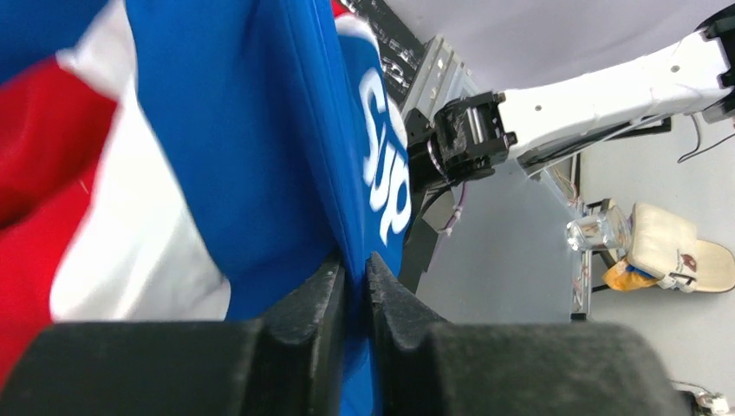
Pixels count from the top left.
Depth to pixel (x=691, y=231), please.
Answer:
roughly 79.9 inches
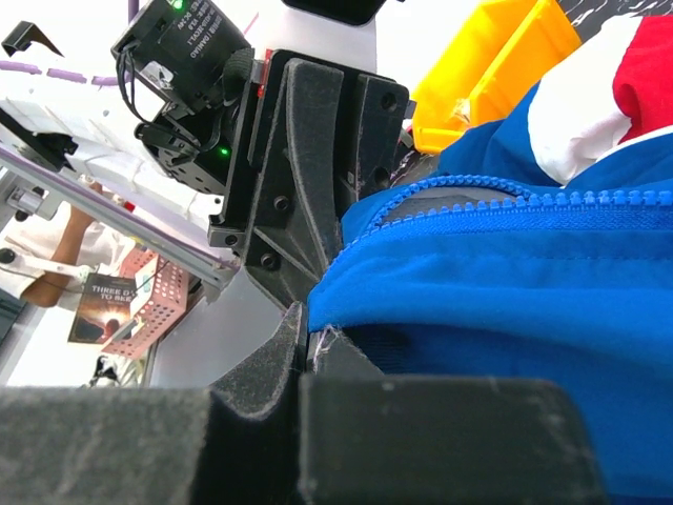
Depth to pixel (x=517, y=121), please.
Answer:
roughly 15.1 inches
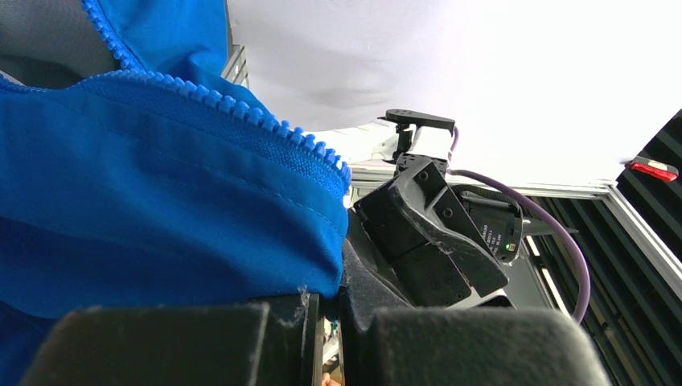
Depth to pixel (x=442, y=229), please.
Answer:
roughly 8.1 inches
